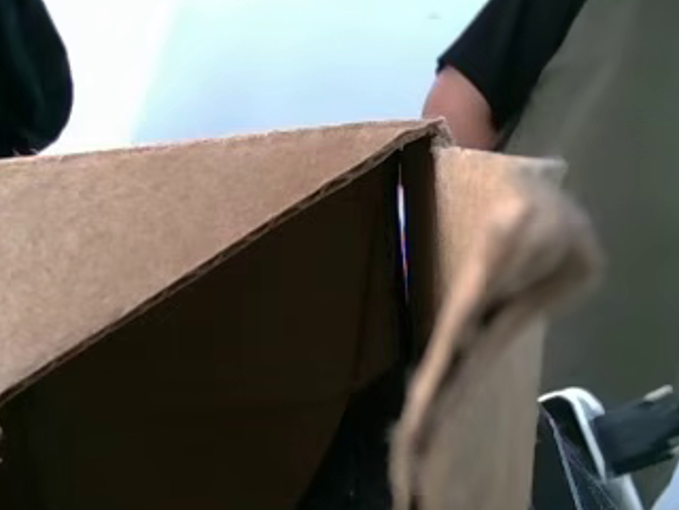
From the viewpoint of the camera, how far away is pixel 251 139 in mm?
66

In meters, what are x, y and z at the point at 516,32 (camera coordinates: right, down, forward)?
(0.197, -0.245, 0.944)

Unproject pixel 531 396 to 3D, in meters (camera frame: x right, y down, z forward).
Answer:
(0.016, 0.012, 0.068)

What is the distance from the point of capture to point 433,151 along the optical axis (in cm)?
7.0

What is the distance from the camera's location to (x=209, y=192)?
6.3cm

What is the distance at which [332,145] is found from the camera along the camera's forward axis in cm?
6.5

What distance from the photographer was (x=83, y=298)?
0.060 m

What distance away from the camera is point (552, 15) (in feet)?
3.064

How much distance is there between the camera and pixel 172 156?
65mm

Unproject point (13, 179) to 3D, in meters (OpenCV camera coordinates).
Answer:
(-0.026, -0.006, 0.067)

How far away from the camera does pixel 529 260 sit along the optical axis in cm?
6.2

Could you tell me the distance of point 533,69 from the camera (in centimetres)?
94.9
